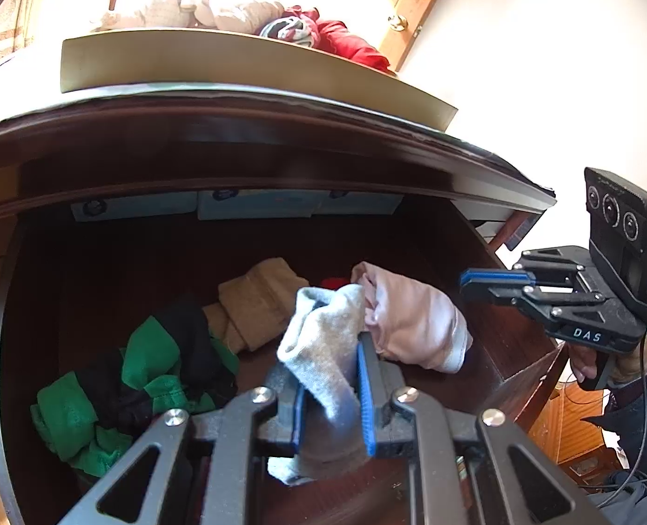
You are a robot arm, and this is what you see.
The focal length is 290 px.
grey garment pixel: <324, 333>
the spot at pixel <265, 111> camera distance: 13.1 centimeters
